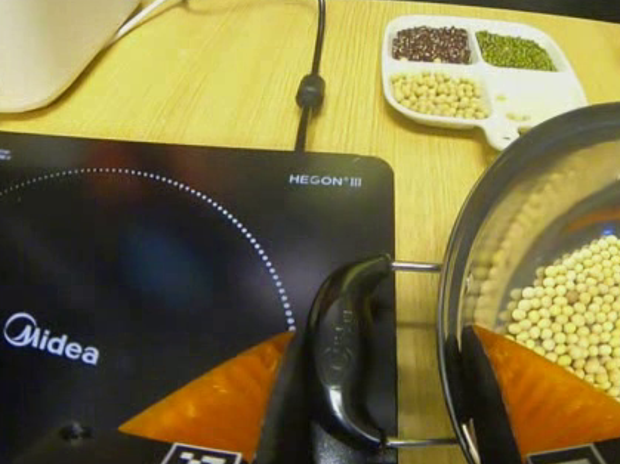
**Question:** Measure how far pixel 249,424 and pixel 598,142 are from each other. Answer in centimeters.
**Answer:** 19.6 centimeters

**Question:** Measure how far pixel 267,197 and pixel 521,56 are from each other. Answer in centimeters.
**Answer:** 24.7 centimeters

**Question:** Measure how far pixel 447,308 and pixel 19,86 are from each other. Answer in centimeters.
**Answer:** 32.9 centimeters

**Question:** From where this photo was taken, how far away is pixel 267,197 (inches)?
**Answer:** 8.1 inches

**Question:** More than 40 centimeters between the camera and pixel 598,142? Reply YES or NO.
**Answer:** NO

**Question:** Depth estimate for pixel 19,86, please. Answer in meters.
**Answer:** 0.288 meters

